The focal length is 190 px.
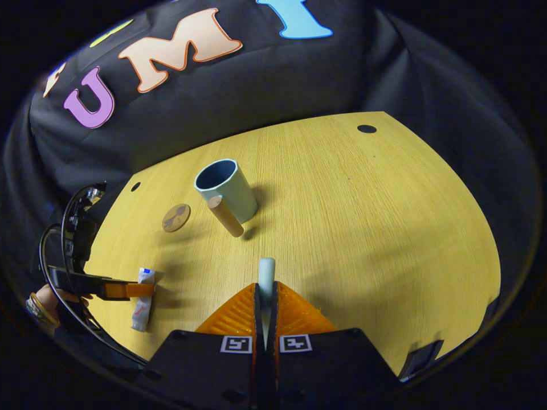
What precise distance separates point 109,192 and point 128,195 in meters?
0.28

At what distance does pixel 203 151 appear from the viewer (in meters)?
0.58

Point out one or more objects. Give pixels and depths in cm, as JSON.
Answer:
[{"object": "pale toothbrush", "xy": [266, 272], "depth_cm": 14.0}, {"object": "wooden handle", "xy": [225, 216], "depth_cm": 23.9}, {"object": "pale green cup", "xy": [225, 191], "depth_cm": 25.8}]

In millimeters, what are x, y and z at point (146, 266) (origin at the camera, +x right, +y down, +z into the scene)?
(-276, 151, 307)

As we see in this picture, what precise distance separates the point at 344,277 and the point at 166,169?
2.197 feet

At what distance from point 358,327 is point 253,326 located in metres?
0.16

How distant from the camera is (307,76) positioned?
0.42 meters

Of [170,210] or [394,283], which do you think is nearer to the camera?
[394,283]

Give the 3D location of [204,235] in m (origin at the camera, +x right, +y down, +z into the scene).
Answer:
(-0.128, 0.064, 0.322)

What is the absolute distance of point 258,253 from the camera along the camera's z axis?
267mm

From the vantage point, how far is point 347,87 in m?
0.44

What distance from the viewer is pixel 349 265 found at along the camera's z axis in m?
0.21

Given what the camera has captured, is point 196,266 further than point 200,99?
No

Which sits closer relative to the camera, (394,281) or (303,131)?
(394,281)

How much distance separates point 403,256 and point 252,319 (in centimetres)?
21.8

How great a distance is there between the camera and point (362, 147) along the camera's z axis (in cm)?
36.4

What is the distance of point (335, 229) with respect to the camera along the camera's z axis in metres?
0.26

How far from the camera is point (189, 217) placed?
1.218ft
